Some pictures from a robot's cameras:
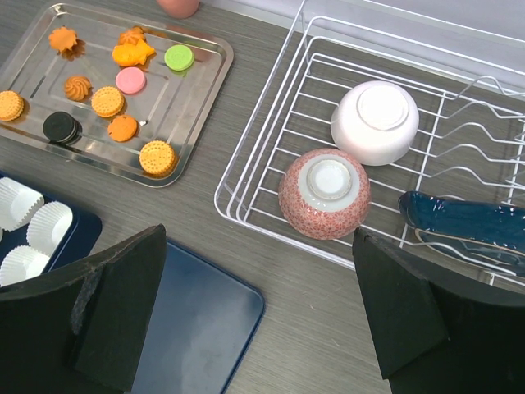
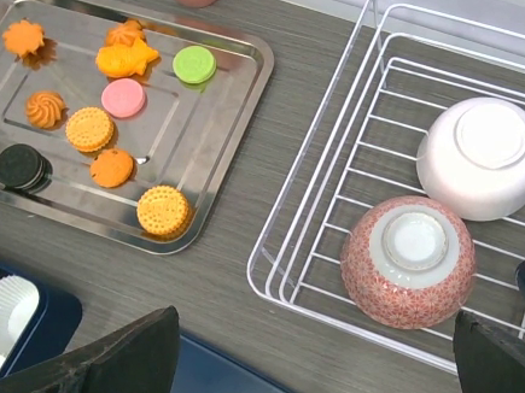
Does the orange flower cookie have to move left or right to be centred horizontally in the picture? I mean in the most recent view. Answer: right
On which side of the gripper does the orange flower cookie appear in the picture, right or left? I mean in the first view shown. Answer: left
